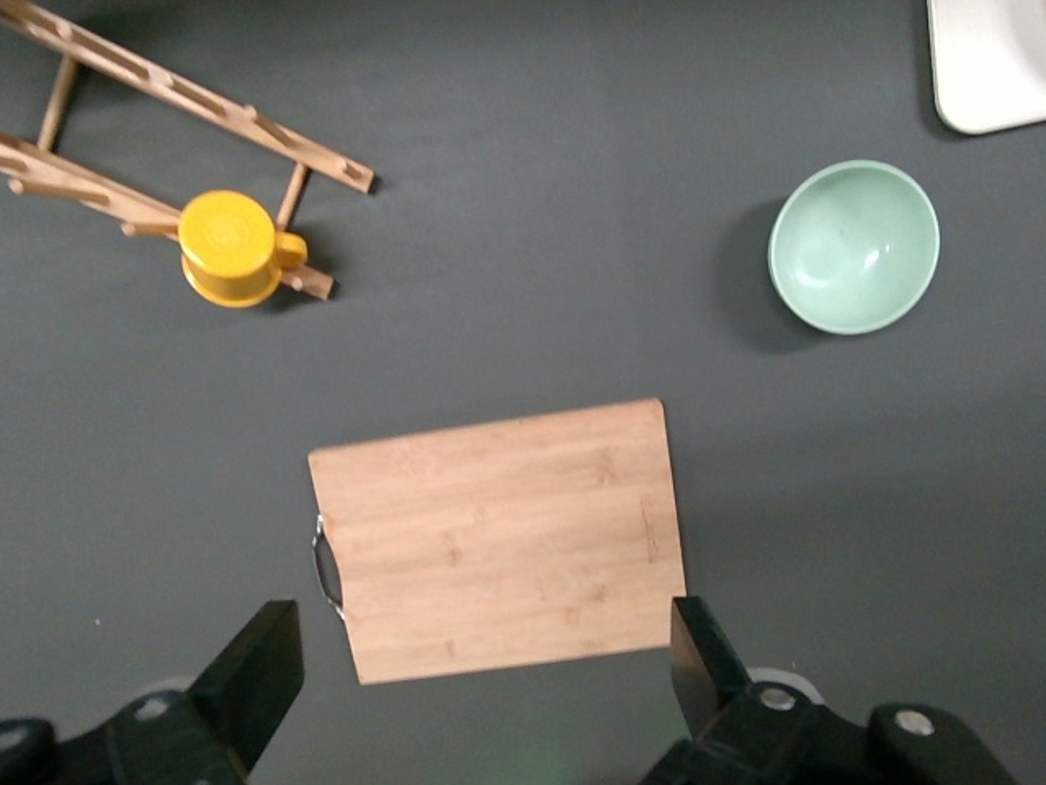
I'd like to know the width of the pale-green bowl. In centimeters, please.
=> about 13.3 cm
Verify: width of the wooden cutting board > 20 cm? (Y/N)
=> Y
Find the distance between the wooden cutting board and the camera. In centimeters, please.
=> about 59.7 cm
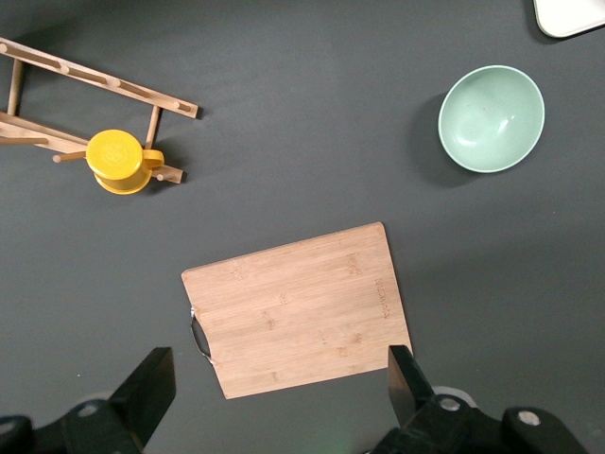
Find the distance between the wooden cutting board and the camera. In centimeters, please.
=> about 58.9 cm
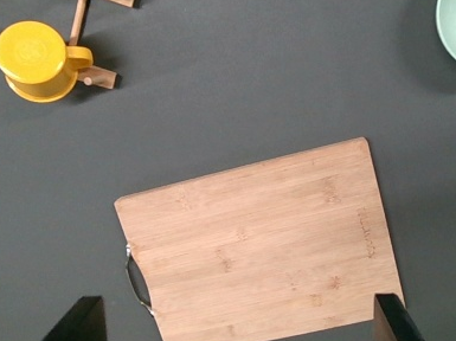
Find the distance between the wooden cutting board and the camera. In centimeters, please.
=> about 58.9 cm
